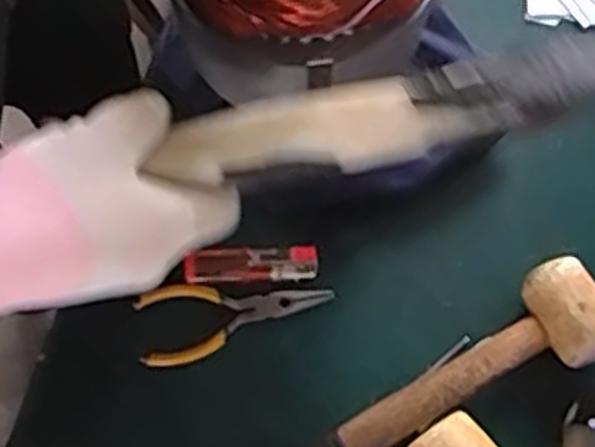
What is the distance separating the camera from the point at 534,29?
610mm

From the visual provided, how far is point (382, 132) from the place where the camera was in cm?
40.4

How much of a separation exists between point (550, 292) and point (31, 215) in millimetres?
319

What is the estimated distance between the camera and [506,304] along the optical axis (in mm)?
571

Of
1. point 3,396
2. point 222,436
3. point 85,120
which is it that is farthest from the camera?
point 3,396

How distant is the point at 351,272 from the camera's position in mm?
576

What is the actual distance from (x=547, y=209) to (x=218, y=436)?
261mm

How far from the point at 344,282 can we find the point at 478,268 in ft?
0.294

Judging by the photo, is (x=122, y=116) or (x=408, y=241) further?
(x=408, y=241)

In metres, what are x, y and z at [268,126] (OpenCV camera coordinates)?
(-0.013, -0.044, 0.399)

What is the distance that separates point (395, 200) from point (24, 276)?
27.0 centimetres

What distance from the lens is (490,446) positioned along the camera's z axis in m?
0.519

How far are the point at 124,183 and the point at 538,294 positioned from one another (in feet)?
0.914

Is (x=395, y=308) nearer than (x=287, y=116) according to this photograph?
No

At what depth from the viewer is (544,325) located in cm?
53.9

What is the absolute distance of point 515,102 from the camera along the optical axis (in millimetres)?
401

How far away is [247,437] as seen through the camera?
559 millimetres

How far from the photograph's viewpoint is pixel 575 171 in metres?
0.586

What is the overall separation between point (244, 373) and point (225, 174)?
20.3cm

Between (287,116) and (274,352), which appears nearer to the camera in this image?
(287,116)

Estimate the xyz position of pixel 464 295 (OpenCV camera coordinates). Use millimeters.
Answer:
(109, 47, 574)

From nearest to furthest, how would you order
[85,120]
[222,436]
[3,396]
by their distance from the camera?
[85,120] → [222,436] → [3,396]

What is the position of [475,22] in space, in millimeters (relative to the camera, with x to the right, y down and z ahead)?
(124, -139, 598)
